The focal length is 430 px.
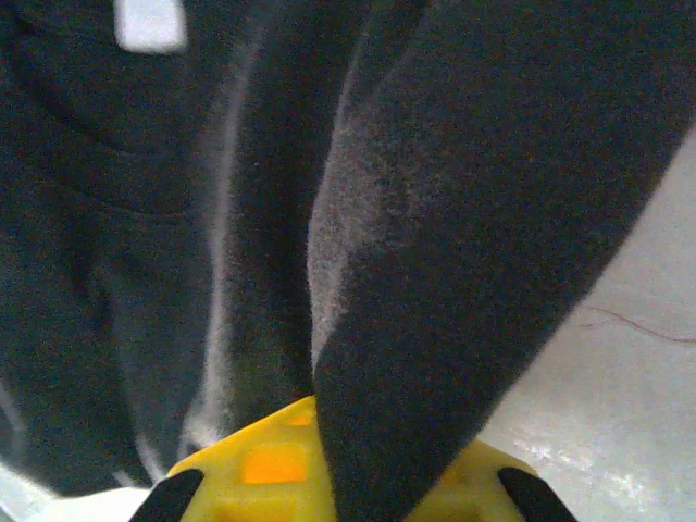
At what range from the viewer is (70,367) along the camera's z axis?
0.593 ft

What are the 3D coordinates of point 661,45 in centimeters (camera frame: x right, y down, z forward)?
(6.3, -4.3, 8.4)

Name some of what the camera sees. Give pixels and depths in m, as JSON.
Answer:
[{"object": "black cloth", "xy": [457, 218], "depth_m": 0.092}]

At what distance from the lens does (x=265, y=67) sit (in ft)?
0.380

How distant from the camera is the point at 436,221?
0.094 metres

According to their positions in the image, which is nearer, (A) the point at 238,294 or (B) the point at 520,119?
(B) the point at 520,119

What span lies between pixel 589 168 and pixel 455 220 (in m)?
0.030

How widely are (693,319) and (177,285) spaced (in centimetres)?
15.1

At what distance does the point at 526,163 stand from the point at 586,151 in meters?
0.012

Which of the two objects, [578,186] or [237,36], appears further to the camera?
[237,36]

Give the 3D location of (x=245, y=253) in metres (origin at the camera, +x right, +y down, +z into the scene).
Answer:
(-0.030, -0.003, 0.130)

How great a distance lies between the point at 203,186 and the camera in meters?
0.135

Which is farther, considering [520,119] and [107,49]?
[107,49]

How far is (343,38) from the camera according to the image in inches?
4.25

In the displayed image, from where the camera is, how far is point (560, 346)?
0.107 metres

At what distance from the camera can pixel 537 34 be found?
90 mm

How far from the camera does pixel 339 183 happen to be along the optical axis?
109mm
